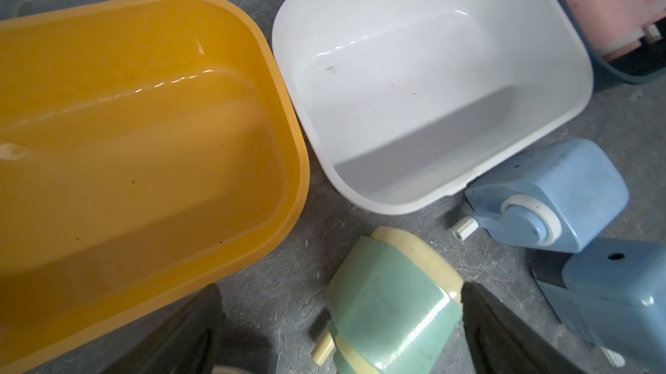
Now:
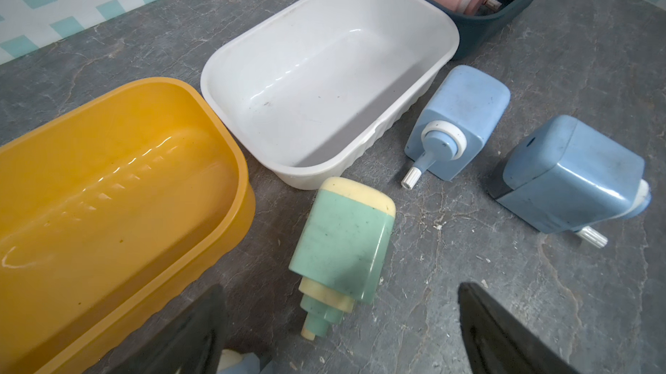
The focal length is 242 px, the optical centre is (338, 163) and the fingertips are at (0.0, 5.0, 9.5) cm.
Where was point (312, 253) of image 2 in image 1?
[370, 326]
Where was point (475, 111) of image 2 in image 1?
[588, 210]
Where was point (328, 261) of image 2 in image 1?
[386, 344]
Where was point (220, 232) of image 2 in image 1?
[259, 245]
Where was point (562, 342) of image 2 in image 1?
out of view
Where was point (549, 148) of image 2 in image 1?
[645, 287]
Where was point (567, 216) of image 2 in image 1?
[611, 341]
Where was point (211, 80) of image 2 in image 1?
[285, 22]
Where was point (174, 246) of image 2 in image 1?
[193, 209]
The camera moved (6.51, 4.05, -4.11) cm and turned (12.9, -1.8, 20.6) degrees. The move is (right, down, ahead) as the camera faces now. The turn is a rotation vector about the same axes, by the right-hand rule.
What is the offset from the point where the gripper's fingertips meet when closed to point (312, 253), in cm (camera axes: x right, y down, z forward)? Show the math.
In image 1: (370, 326)
Lens distortion: small
Corrected for the turn = (370, 326) rotated by (-12.9, 1.8, -20.6) degrees = (463, 392)
Parallax in x = 463 - 312 = 151 px
Pixels from centre = 463 - 338 = 125 px
Depth = (focal length * move right - pixels from centre * move ahead) / parallax = (242 * 6.51 - 125 * (-4.11)) / 151 = (1575.42 - (-513.75)) / 151 = 2089.17 / 151 = 13.8 cm
Right of the camera ≈ -1.5 cm
Down from the camera ≈ 4.8 cm
From the fingertips = (right, down, depth) - fingertips = (-1.5, 4.8, 13.8) - (0.0, 5.0, 9.5) = (-1.5, -0.2, 4.3) cm
Between the fingers? no
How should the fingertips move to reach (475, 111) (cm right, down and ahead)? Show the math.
In image 1: (588, 210)
Lens distortion: small
Corrected for the turn = (588, 210) rotated by (-12.9, 1.8, -20.6) degrees = (622, 170)
Parallax in x = 622 - 475 = 147 px
Pixels from centre = 622 - 338 = 284 px
Depth = (focal length * move right - pixels from centre * move ahead) / parallax = (242 * 6.51 - 284 * (-4.11)) / 147 = (1575.42 - (-1167.24)) / 147 = 2742.66 / 147 = 18.7 cm
Right of the camera ≈ 10.6 cm
Down from the camera ≈ -3.8 cm
From the fingertips = (right, down, depth) - fingertips = (10.6, -3.8, 18.7) - (0.0, 5.0, 9.5) = (10.6, -8.8, 9.2) cm
Between the fingers? no
